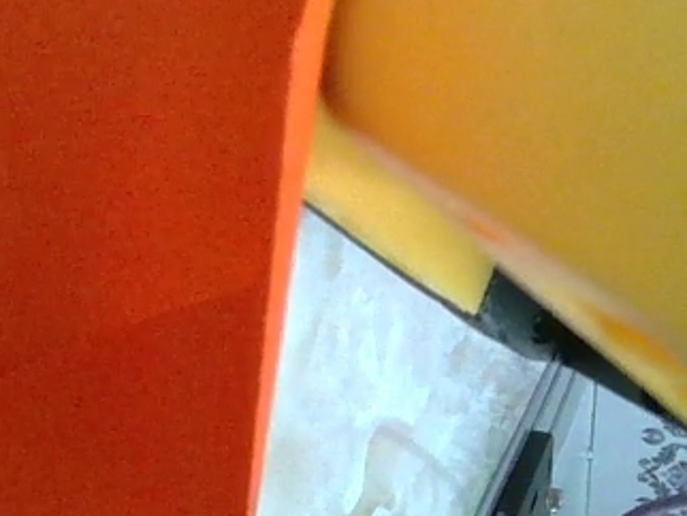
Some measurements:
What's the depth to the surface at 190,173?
About 7.7cm from the camera.
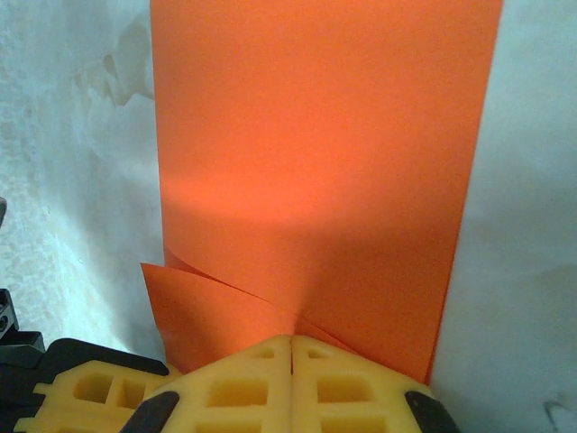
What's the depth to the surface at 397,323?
About 7.2cm from the camera.
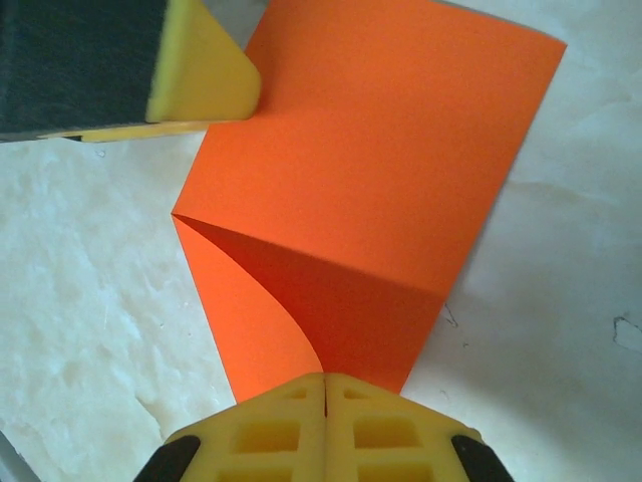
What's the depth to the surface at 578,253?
About 11.4cm from the camera.
